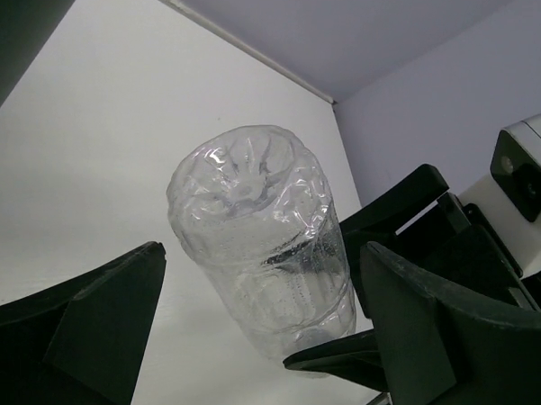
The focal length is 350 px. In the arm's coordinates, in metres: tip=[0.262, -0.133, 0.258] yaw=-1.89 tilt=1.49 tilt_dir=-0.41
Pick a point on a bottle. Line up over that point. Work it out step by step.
Bottle: at (252, 216)
Where the gripper would land: (262, 245)
Error right in the picture ~ -0.021 m
Error up in the picture ~ -0.002 m
Picture right, in the arm's axes = (cos(yaw), sin(yaw)) = (cos(-1.89), sin(-1.89)) = (-0.314, -0.949)
Picture up, in the arm's axes = (-sin(yaw), cos(yaw)) = (0.949, -0.314)
Move = error right * picture right + error up * picture up = -0.021 * (-0.314, -0.949) + (-0.002) * (0.949, -0.314) = (0.005, 0.021) m
Goal = tip + move = (0.262, -0.133) + (0.005, 0.021) = (0.267, -0.112) m
Distance to move = sqrt(0.005**2 + 0.021**2) = 0.022 m
Lined up already (within 0.02 m)? 0.022 >= 0.02, so no
